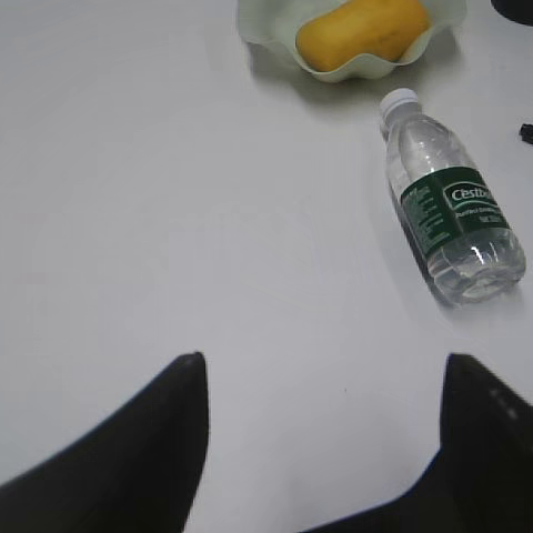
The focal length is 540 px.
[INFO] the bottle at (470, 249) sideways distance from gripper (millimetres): right by 95
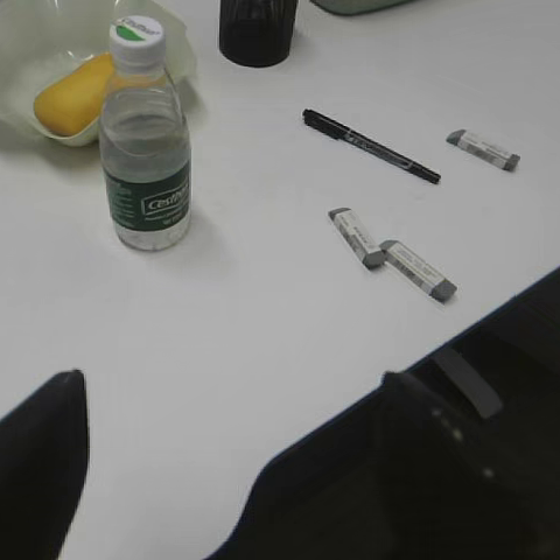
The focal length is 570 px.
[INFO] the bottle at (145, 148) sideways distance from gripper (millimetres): left by 49
